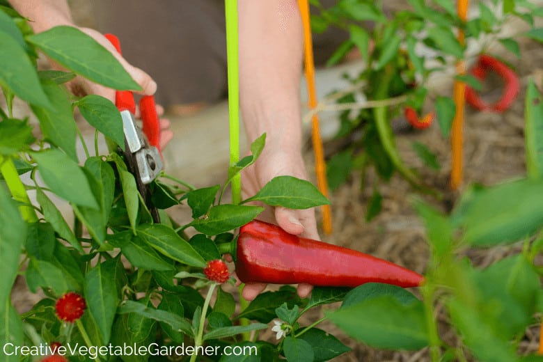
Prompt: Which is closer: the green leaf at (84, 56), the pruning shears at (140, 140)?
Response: the green leaf

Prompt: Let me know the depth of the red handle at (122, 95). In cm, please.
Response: 79.9 cm

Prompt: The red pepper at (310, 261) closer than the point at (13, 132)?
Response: no

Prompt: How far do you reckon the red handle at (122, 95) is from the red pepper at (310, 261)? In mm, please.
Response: 246 mm

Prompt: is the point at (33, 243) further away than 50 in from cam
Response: no

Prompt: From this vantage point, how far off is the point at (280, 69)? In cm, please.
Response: 99.3 cm

